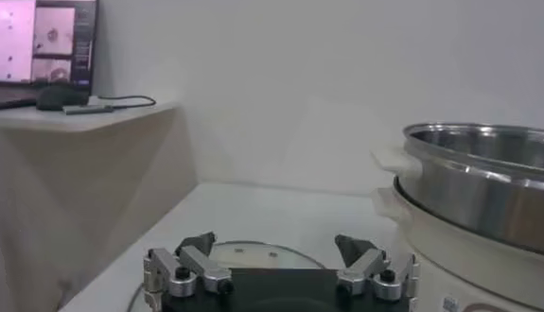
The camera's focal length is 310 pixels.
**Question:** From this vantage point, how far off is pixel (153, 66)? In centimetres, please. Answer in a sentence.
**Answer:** Seen from the camera, pixel (153, 66) lies at a depth of 80.1 centimetres.

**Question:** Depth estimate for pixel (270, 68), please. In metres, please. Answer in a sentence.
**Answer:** Pixel (270, 68) has a depth from the camera of 0.748 metres.

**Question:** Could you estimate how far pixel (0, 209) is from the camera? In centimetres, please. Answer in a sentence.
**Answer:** From the lens, pixel (0, 209) is about 101.3 centimetres away.

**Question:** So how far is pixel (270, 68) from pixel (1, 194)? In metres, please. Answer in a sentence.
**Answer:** The Euclidean distance from pixel (270, 68) to pixel (1, 194) measures 0.984 metres.

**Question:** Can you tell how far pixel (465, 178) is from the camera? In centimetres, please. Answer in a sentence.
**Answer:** From the lens, pixel (465, 178) is about 31.2 centimetres away.

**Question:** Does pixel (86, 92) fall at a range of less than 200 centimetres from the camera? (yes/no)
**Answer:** Yes.

